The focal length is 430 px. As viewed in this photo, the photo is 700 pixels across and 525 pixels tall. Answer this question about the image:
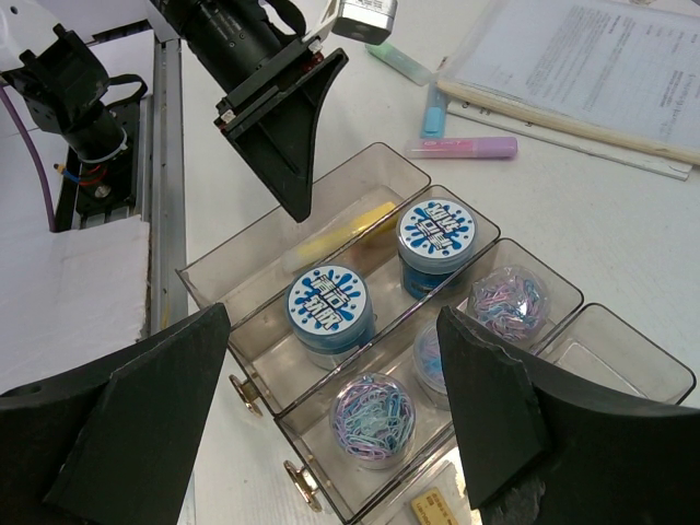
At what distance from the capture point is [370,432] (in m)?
0.285

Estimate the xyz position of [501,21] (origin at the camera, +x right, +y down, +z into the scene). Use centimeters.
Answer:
(19.5, -31.9, 54.6)

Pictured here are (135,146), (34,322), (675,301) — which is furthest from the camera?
(135,146)

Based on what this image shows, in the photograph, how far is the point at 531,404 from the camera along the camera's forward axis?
0.076 metres

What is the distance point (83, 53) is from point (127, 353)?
0.494 meters

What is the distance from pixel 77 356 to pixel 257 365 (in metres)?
0.185

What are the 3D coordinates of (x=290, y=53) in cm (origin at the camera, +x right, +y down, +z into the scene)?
(-4.0, -14.6, 28.8)

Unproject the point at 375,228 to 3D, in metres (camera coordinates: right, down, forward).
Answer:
(0.022, -0.035, 0.368)

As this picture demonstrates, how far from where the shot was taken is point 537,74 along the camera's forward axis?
498 millimetres

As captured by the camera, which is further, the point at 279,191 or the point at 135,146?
the point at 135,146

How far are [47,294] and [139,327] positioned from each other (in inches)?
5.18

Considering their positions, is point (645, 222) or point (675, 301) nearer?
point (675, 301)

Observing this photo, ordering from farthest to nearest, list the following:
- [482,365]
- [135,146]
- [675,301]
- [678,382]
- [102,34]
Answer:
1. [102,34]
2. [135,146]
3. [675,301]
4. [678,382]
5. [482,365]

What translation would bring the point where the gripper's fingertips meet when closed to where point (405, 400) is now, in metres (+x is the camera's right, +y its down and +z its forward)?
(0.044, 0.075, 0.147)

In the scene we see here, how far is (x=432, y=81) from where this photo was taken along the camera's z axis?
1.778 ft

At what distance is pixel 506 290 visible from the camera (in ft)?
1.050

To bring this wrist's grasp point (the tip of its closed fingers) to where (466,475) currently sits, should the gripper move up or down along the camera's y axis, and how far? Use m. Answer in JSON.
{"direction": "down", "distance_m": 0.040}

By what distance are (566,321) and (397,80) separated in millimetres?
395

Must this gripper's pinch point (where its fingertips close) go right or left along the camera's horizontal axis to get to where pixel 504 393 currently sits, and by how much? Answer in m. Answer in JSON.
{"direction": "right", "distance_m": 0.038}

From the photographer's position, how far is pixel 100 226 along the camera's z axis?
49.9 centimetres

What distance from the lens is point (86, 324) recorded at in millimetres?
428

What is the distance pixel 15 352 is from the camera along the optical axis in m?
0.423

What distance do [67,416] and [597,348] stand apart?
14.52 inches

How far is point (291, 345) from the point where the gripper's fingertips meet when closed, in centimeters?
24.4

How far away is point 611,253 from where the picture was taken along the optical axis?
15.10 inches

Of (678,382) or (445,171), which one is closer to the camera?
(678,382)

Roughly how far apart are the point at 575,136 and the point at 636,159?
0.206 ft
